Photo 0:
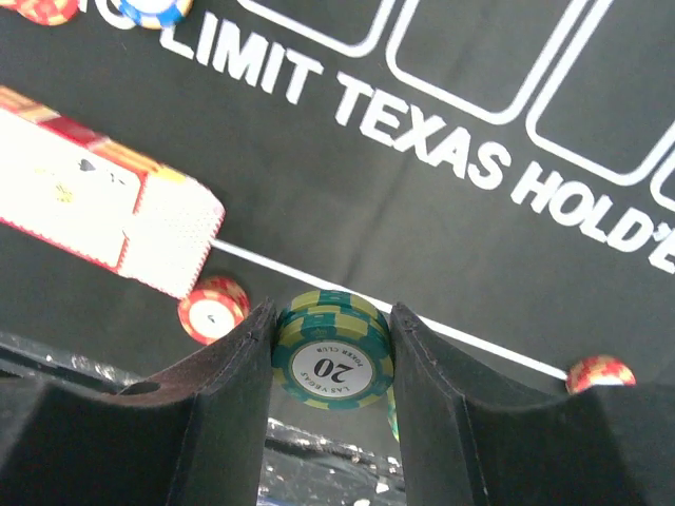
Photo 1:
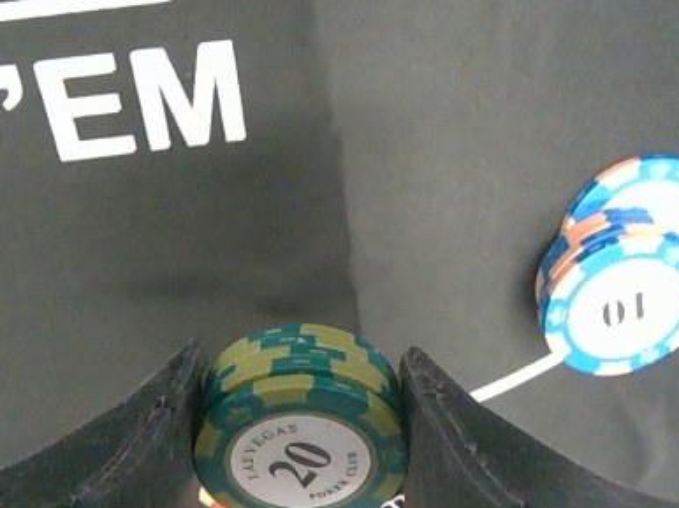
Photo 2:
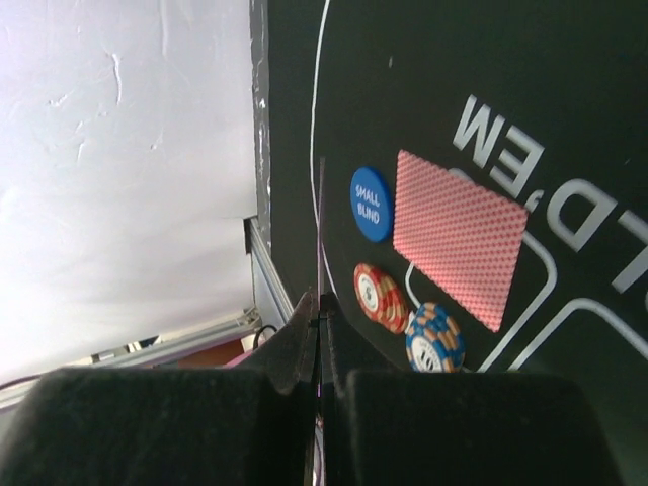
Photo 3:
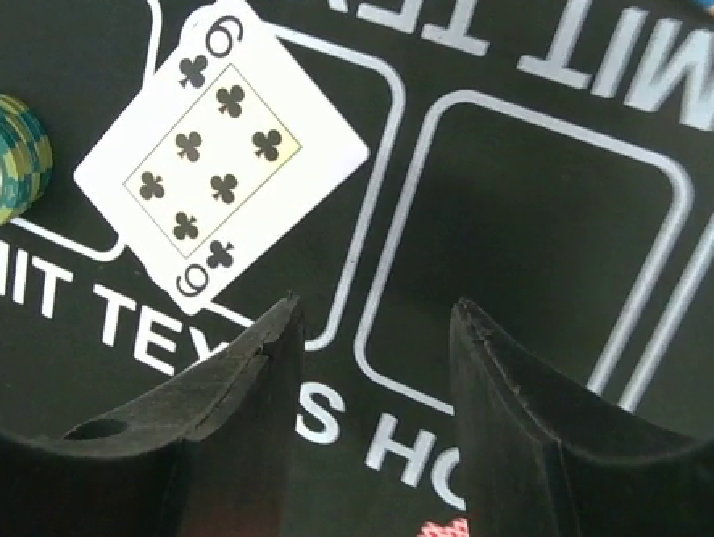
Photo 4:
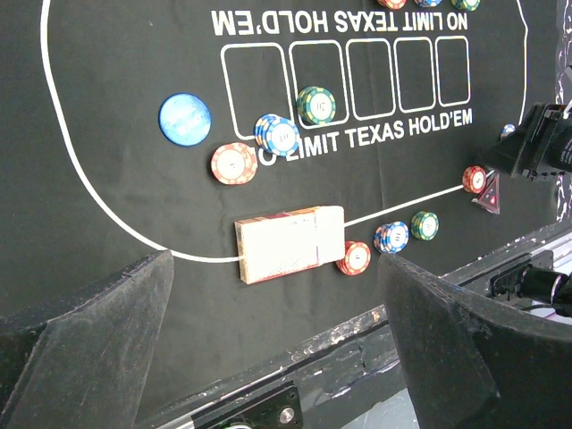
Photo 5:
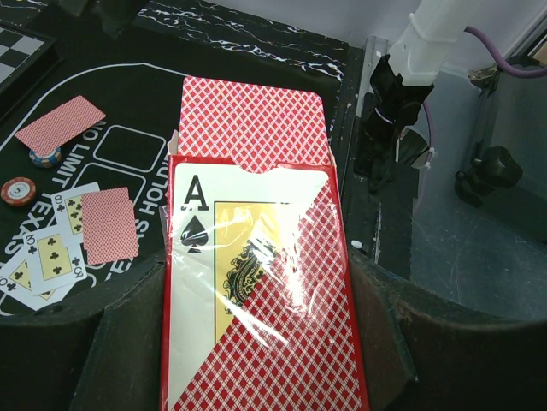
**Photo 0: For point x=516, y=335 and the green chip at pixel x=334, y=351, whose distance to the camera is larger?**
point x=516, y=335

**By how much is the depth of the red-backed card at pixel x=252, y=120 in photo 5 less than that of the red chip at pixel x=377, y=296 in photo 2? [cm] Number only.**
12.4

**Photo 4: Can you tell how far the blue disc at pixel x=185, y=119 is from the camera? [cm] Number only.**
33.2

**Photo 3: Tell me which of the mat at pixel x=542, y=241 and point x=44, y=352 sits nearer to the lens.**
mat at pixel x=542, y=241

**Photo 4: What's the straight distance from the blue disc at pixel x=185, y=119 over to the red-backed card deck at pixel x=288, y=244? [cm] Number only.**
16.6

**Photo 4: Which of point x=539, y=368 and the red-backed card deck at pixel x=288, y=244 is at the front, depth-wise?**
point x=539, y=368

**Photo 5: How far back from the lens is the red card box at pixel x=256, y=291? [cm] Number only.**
11.0

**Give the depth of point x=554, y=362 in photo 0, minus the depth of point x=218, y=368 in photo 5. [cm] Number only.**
17.7

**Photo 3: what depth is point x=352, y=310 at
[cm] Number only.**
19.7

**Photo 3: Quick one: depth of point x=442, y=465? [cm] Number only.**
20.5

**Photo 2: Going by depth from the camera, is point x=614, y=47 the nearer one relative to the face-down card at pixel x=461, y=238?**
Yes

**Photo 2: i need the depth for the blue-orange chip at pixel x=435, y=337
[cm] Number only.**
21.0

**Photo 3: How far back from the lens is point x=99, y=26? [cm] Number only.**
19.5

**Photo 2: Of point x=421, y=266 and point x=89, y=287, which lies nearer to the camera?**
point x=421, y=266

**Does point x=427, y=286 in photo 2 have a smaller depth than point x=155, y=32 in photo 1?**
No

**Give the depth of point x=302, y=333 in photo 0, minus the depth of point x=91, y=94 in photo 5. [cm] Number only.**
-43.7

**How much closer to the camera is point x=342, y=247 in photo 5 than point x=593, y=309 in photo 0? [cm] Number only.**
13.6

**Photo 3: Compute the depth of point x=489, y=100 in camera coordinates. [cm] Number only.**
16.5

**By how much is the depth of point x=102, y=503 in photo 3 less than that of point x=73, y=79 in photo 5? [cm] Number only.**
52.2

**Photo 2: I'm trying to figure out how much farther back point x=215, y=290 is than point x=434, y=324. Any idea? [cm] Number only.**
57.9

